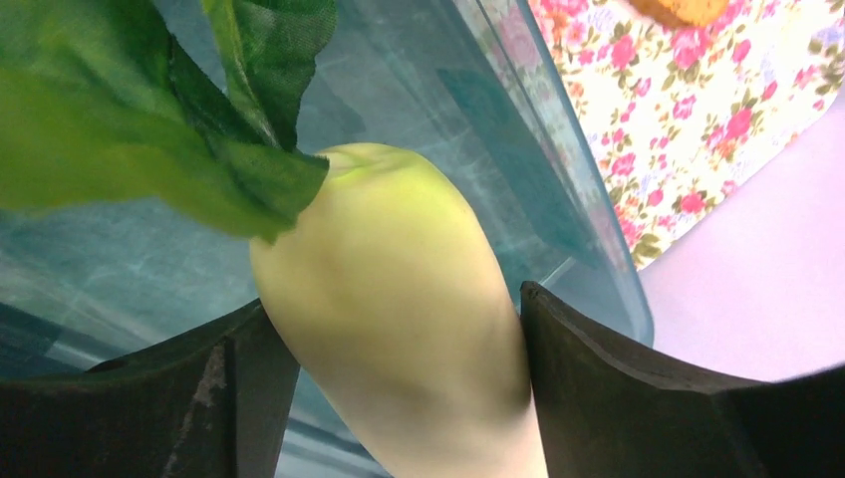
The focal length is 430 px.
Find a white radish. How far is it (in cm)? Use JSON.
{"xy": [379, 219], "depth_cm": 9.8}
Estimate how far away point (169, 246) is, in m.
0.212
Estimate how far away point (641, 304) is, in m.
0.235
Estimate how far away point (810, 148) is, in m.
0.319
